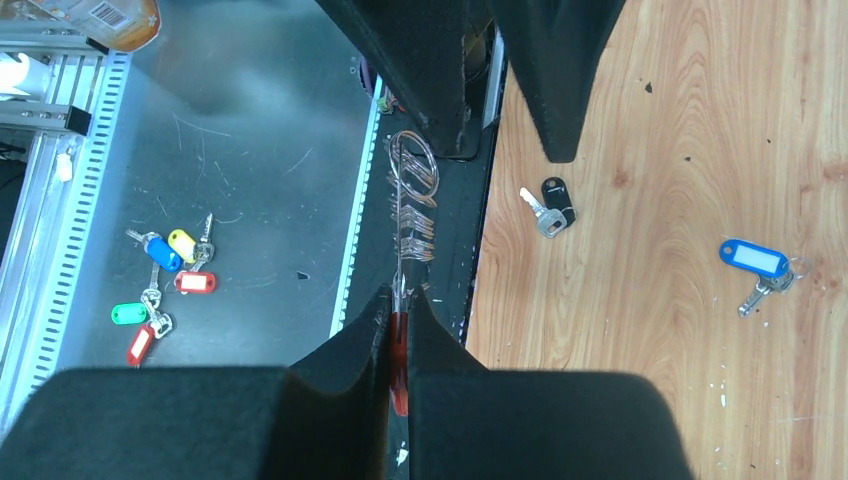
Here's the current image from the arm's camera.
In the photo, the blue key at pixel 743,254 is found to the right of the gripper.
